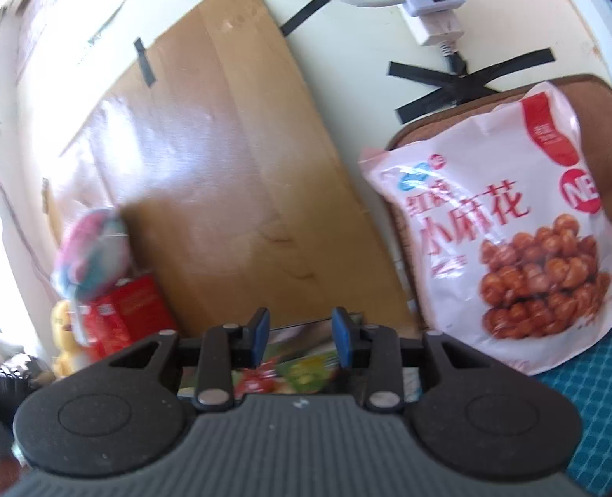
Operator: In the actual world, the yellow toy at (63, 338) is how far from the pink-white bag at (496, 245)? Write numbers in words.
Robot: Twenty-seven inches.
Operator: Okay, the pink-white bag at (496, 245) versus the spot at pixel (290, 226): which one's closer to the camera?
Robot: The pink-white bag at (496, 245).
Operator: farther from camera: the cardboard sheet at (228, 183) or the yellow toy at (63, 338)?
Robot: The yellow toy.
Operator: Camera distance of the spot at pixel (241, 273)? Write numbers in words.
Robot: Fifteen inches.
